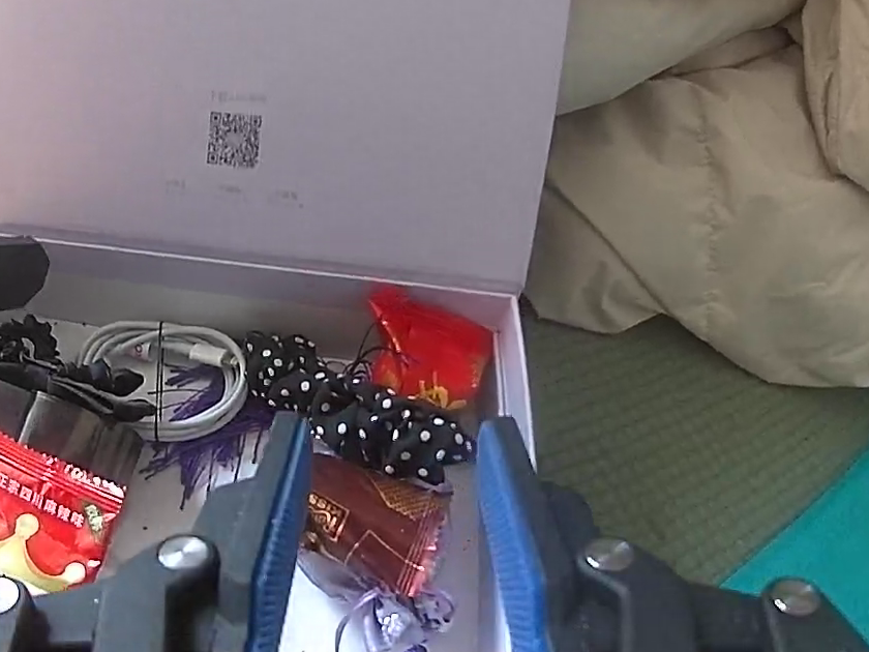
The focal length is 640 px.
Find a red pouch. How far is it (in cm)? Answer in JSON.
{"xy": [428, 358], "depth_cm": 23.7}
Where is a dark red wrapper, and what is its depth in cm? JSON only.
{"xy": [373, 522], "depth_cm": 18.9}
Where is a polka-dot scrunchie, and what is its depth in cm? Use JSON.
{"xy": [366, 406], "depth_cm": 21.9}
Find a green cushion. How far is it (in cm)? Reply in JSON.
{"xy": [657, 449], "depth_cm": 27.0}
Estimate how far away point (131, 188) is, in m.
0.229
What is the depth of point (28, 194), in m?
0.228
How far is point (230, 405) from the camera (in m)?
0.246
